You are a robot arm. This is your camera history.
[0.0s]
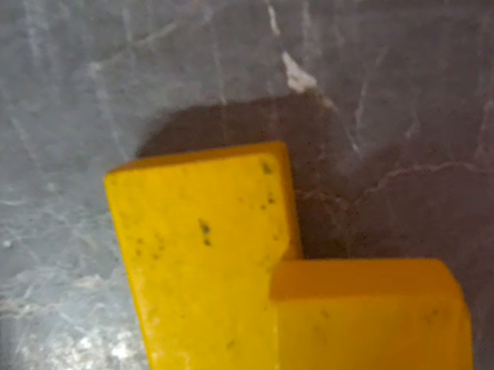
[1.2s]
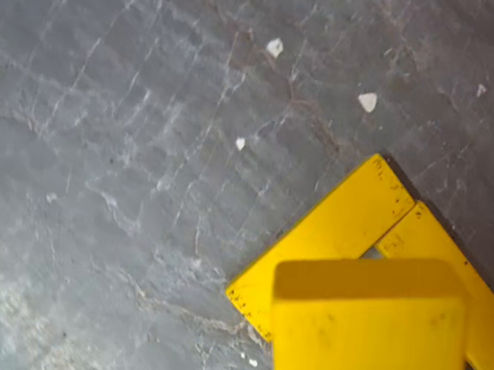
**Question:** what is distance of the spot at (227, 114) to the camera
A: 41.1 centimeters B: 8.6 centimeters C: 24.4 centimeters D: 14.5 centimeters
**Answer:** C

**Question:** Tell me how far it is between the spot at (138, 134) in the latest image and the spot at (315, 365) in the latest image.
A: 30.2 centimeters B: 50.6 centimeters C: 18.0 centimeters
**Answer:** C

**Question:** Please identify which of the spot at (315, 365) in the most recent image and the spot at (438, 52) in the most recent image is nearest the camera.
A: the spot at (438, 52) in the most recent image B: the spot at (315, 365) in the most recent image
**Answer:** B

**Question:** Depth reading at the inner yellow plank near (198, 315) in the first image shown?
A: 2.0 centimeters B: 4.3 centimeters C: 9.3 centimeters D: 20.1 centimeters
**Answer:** C

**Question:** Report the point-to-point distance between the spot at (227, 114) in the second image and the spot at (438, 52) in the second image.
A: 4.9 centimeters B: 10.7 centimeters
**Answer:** B

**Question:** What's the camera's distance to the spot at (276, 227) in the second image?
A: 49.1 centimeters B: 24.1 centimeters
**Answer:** B

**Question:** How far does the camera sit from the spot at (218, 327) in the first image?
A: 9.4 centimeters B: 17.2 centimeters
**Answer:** A

